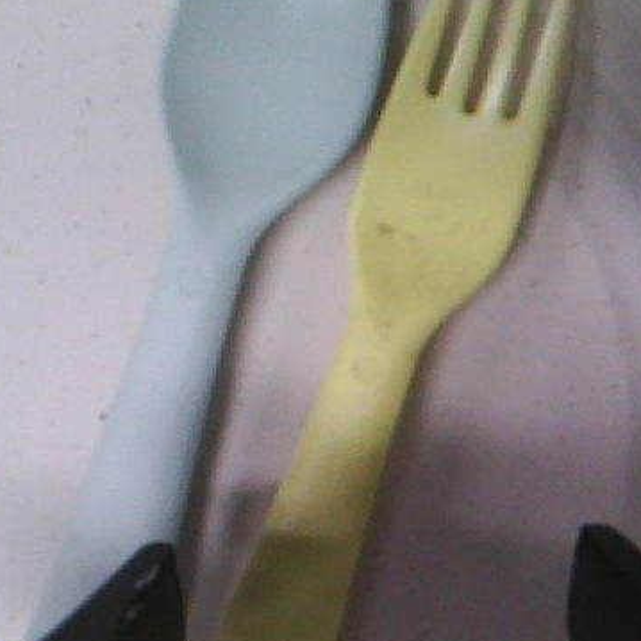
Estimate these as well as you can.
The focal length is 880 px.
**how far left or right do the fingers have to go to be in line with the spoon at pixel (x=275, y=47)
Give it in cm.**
Left by 1.7 cm.

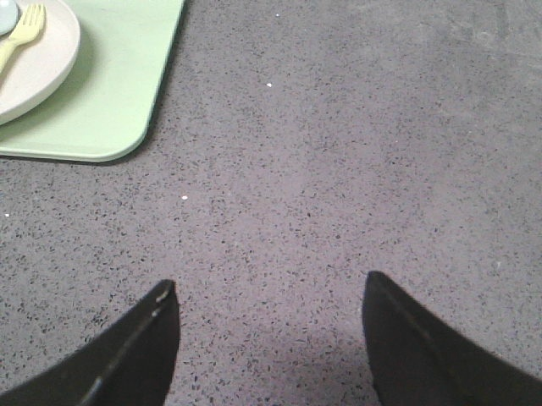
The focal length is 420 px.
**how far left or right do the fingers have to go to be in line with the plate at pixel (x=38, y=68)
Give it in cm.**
Left by 21.1 cm.

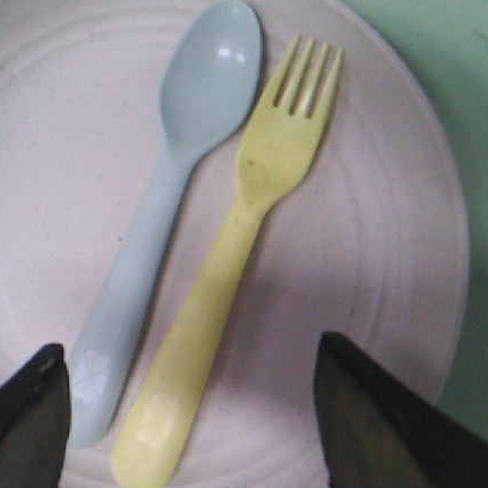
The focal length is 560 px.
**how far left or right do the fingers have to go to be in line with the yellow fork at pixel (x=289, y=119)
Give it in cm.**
Right by 3.0 cm.

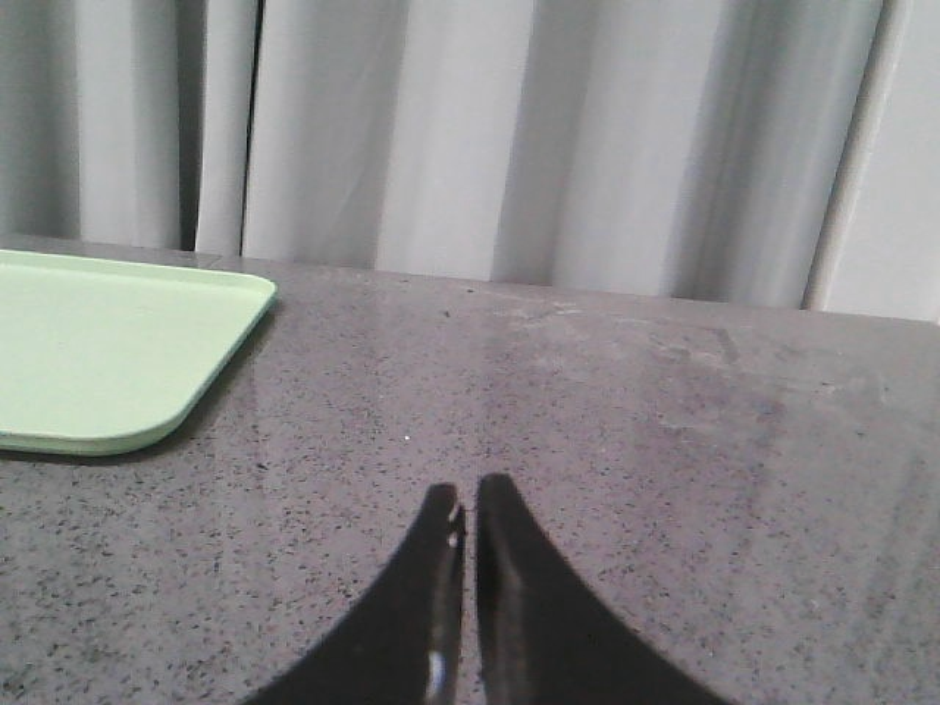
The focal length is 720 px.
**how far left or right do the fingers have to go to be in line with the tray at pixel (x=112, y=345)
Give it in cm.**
Left by 21.2 cm.

